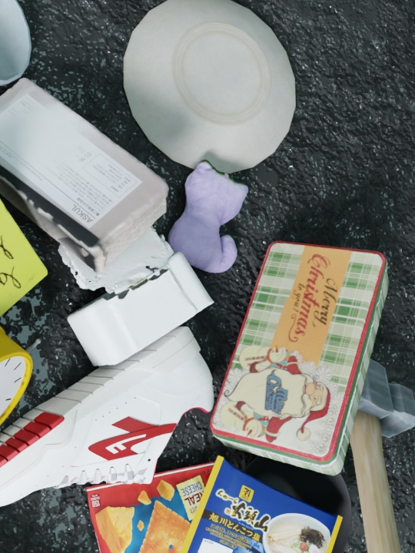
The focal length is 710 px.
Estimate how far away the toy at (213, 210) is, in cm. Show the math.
Edges: (224, 174), (195, 268)
Real size ≈ 9.5 cm
Size in pixels = √((224 − 195)² + (268 − 174)²) = 98 px
Depth = focal length × real size ÷ size in pixels = 710 × 9.5 ÷ 98 = 68.8 cm
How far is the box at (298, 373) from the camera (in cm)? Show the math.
Edges: (326, 247), (271, 460)
Real size ≈ 19.9 cm
Size in pixels = √((326 − 271)² + (460 − 247)²) = 220 px
Depth = focal length × real size ÷ size in pixels = 710 × 19.9 ÷ 220 = 64.2 cm
